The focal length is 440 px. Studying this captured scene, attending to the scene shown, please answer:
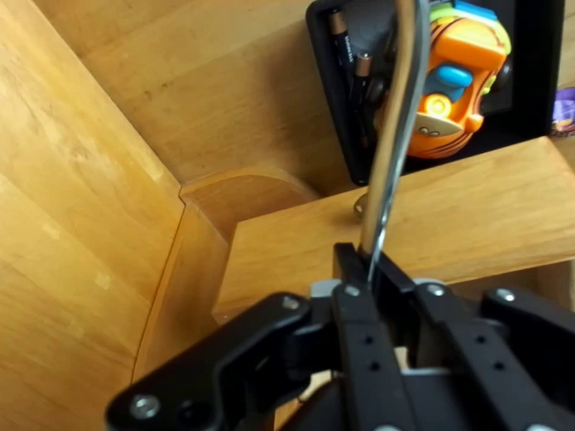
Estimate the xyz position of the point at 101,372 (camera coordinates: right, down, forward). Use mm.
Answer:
(-133, 113, 313)

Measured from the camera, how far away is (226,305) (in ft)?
0.83

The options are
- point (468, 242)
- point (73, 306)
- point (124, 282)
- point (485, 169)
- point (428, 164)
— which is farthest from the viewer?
point (428, 164)

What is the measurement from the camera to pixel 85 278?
326 mm

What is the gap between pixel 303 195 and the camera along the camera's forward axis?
468 mm

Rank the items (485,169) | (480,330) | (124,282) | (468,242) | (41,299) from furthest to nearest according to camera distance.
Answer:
(124,282), (41,299), (485,169), (468,242), (480,330)

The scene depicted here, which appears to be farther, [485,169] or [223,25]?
[223,25]

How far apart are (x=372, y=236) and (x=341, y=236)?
105 mm

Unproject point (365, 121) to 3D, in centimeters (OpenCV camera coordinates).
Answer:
(7.1, -8.7, 40.5)

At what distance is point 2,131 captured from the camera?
0.30 m

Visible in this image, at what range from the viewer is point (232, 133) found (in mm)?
437

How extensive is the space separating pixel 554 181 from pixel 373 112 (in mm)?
189

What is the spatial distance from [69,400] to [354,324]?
258 mm

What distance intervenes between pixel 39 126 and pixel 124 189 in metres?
0.09

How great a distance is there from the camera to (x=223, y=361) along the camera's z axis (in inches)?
3.81

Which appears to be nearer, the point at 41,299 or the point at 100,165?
the point at 41,299

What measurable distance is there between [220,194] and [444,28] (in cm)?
26.5

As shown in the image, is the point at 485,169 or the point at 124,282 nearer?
the point at 485,169

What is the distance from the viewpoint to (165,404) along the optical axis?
0.09m

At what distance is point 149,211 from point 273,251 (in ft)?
0.64

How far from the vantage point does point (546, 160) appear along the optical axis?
0.783 feet

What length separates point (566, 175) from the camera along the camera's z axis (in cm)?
22.6

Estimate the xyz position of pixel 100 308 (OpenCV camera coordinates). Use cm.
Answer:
(-14.1, 7.0, 33.0)
